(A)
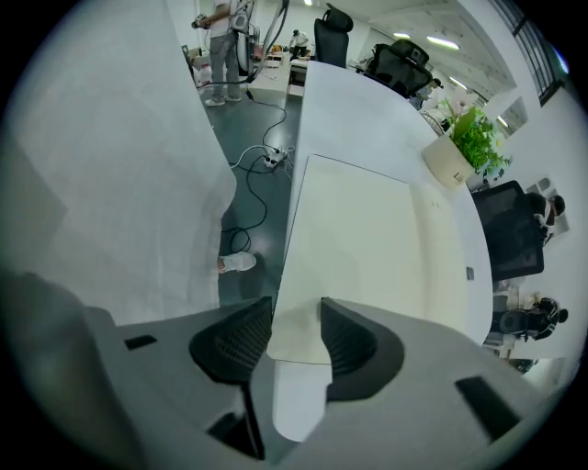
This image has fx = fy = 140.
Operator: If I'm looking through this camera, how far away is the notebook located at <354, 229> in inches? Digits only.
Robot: 5.2
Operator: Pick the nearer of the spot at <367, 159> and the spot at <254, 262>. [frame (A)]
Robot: spot at <367, 159>
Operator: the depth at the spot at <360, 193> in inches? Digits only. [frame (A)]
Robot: 5.8
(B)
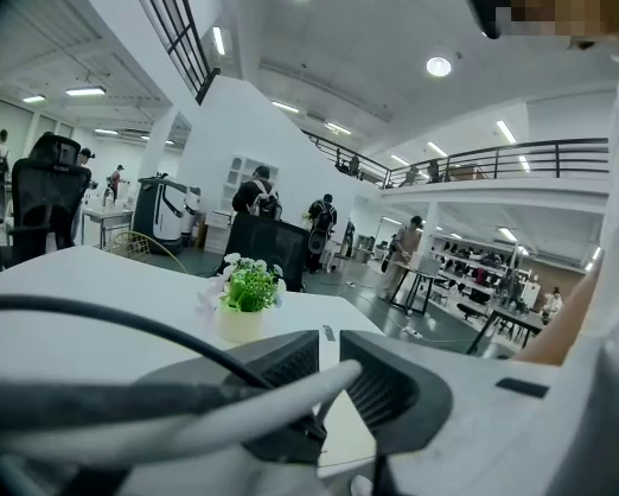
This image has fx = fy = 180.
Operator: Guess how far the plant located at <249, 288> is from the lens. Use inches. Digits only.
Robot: 14.8
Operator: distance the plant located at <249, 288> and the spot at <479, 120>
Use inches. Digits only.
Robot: 267.1
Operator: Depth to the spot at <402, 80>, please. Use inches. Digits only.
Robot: 137.3
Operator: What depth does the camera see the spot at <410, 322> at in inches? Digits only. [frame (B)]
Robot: 93.8
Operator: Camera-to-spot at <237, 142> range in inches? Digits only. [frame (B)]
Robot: 126.6
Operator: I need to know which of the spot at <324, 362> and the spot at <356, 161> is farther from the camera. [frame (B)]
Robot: spot at <356, 161>
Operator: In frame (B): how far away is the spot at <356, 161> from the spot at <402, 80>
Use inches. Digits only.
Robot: 120.2
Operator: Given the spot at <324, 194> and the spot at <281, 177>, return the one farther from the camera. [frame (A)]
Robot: spot at <281, 177>
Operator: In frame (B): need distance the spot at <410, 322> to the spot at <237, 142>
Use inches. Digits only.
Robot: 178.7
